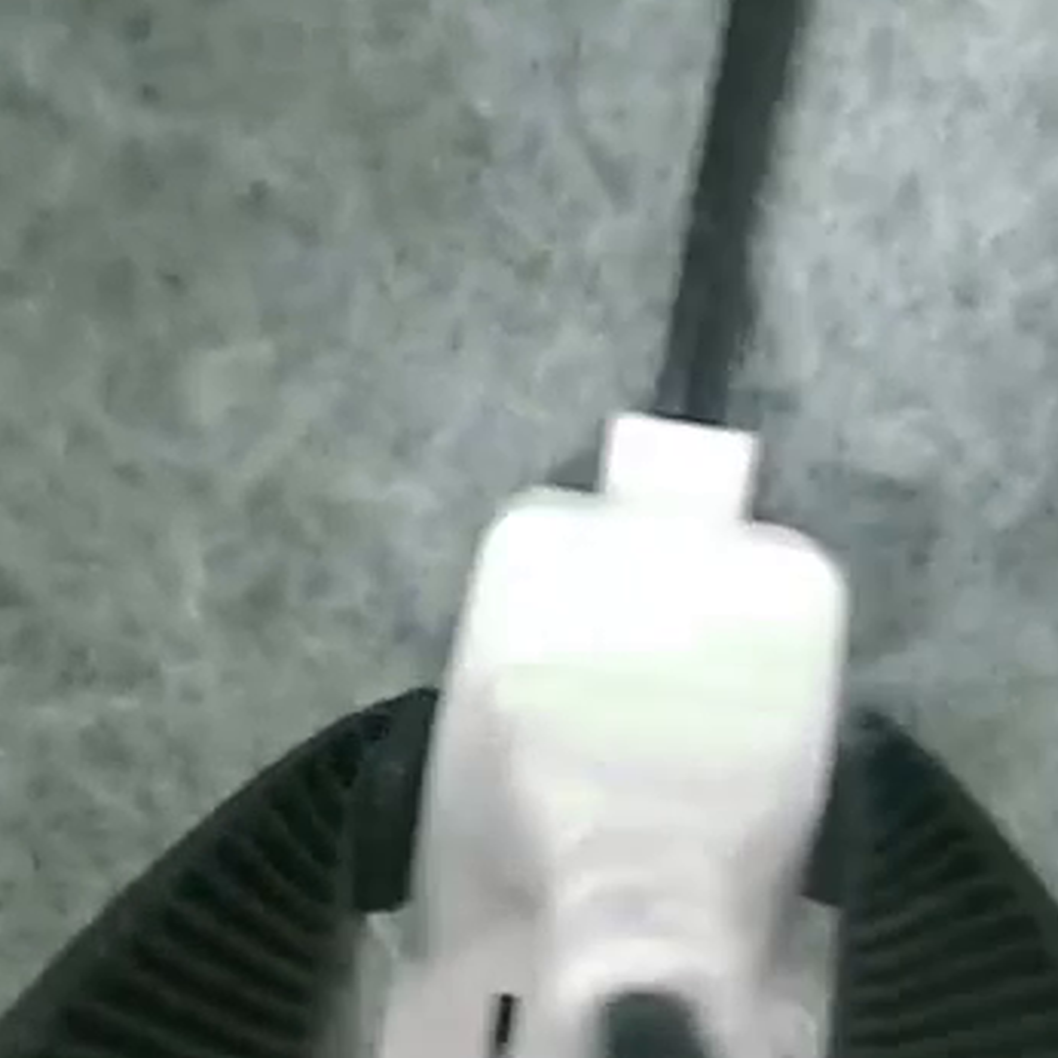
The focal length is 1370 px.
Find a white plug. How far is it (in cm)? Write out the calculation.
Position in the image: (637, 723)
Edge pixels: (433, 752), (816, 818)
Apparent size = √((816 − 433)² + (818 − 752)²) = 389 px
Actual size ≈ 3.0 cm
Depth = focal length × actual size / apparent size = 1370 × 3.0 / 389 = 10.6 cm
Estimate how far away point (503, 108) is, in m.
0.108
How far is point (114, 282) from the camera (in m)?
0.113
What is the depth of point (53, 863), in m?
0.130
